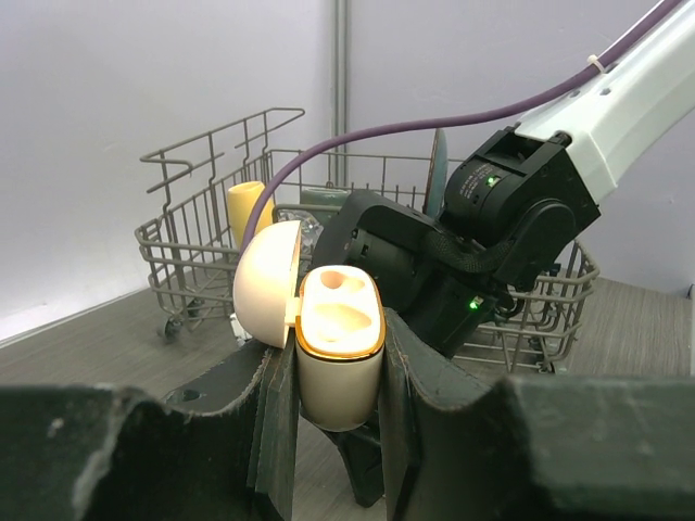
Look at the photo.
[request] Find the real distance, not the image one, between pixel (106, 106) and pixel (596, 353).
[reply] roughly 29.1 in
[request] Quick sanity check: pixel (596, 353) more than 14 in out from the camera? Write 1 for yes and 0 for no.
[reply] 1
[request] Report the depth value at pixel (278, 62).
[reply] roughly 32.2 in
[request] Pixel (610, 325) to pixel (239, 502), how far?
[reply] roughly 25.8 in
